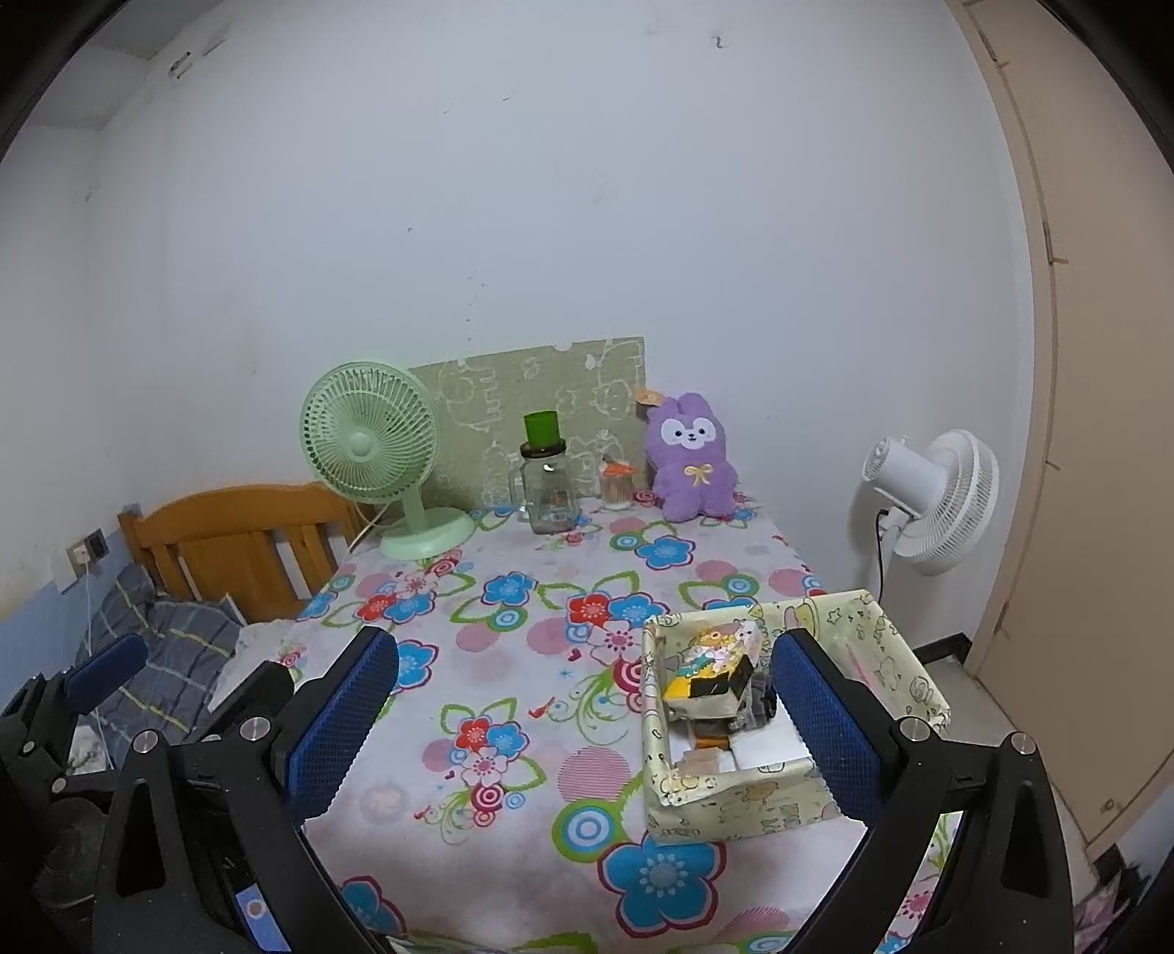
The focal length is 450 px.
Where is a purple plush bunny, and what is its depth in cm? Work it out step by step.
Position in the image: (695, 481)
Edges: (653, 464), (725, 451)
Apparent size = sqrt((725 - 653)^2 + (464 - 451)^2) = 73 px
Real size: about 12.0 cm
Distance = focal length * real size / apparent size = 450 * 12.0 / 73 = 74.0 cm
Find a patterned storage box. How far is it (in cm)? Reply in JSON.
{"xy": [748, 803], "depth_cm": 20.2}
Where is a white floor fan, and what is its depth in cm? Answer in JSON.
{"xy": [943, 492], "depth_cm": 61.9}
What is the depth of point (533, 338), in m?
0.738
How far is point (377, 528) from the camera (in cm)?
82.3
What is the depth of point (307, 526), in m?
0.831
